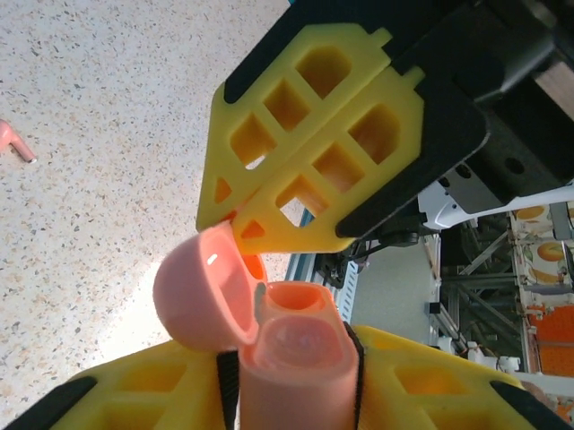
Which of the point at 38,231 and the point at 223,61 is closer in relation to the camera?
the point at 38,231

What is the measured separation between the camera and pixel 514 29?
2.75 inches

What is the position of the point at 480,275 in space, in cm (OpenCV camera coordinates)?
(181.4, 57.3, 325.2)

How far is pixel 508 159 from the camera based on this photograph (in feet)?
0.33

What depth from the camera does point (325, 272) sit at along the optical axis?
0.49 m

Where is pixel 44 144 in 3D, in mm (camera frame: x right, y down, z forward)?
(-170, -49, 242)

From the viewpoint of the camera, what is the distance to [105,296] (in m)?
0.26

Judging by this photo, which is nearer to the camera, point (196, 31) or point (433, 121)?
point (433, 121)

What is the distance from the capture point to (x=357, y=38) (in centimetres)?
7.5

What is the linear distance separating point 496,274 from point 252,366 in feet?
12.20

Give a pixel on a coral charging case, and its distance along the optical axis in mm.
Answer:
(296, 376), 59 mm

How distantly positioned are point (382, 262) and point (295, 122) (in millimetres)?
645

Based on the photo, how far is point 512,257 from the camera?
3184 mm

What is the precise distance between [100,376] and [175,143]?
0.29m

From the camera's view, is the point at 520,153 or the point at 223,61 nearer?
the point at 520,153

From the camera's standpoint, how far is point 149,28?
32.7cm

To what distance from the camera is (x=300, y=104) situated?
3.22 inches

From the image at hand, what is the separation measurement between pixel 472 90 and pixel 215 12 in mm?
414
